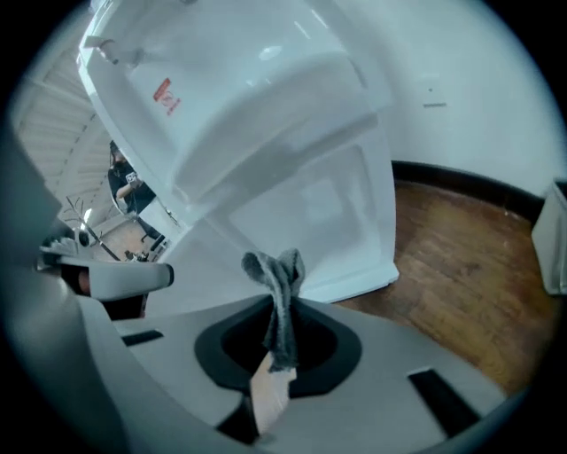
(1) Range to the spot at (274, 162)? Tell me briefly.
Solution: The spot at (274, 162) lies at roughly 159 mm from the camera.
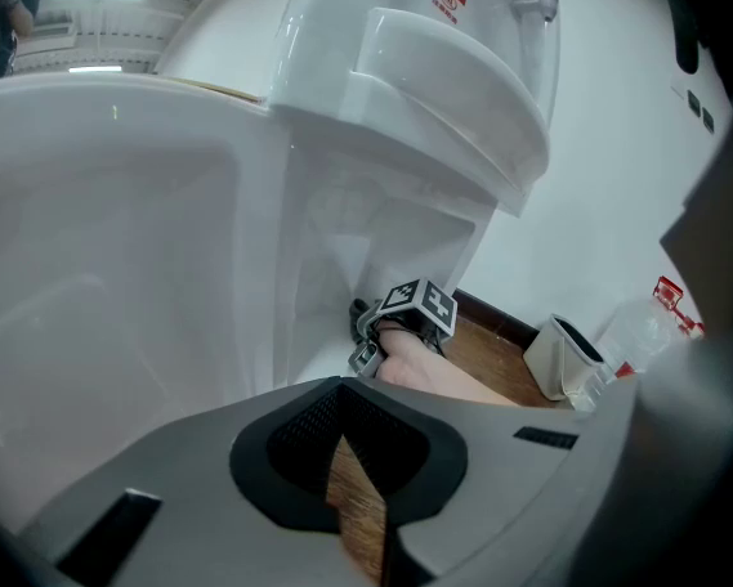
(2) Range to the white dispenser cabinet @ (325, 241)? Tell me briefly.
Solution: The white dispenser cabinet @ (325, 241) lies at roughly 323 mm from the camera.
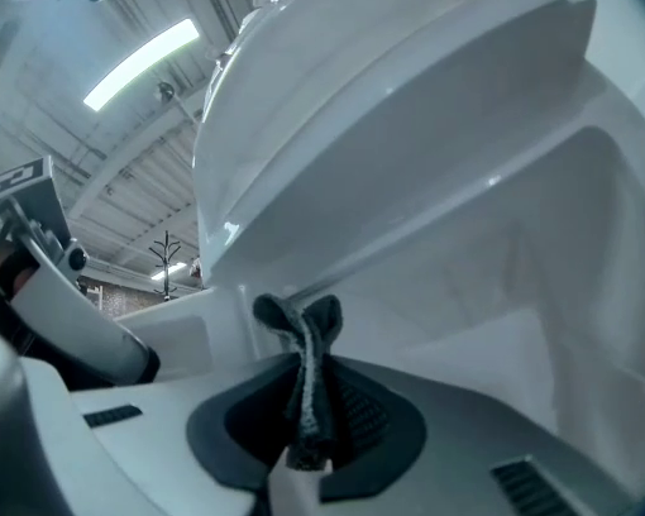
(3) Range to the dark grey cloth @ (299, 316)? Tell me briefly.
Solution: The dark grey cloth @ (299, 316) lies at roughly 106 mm from the camera.
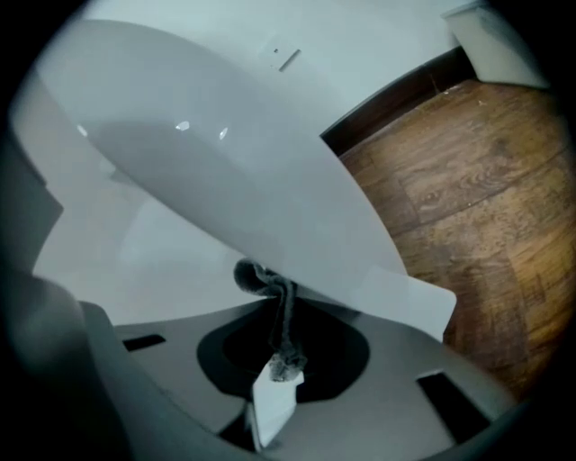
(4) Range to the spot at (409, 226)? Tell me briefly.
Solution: The spot at (409, 226) lies at roughly 136 mm from the camera.
